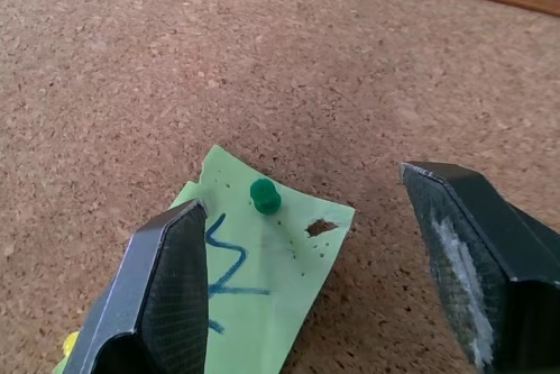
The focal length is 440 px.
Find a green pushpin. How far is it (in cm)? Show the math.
Location: (264, 193)
Edge pixels: (257, 180), (273, 212)
Span in the image = sqrt((273 - 257)^2 + (212 - 180)^2) = 36 px
True span: about 1.0 cm
Distance = focal length * true span / span in the image = 440 * 1.0 / 36 = 12.2 cm
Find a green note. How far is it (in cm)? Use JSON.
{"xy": [281, 264], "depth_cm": 12.2}
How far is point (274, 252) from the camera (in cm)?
12.4
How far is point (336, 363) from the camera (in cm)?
10.9
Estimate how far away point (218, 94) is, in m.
0.158
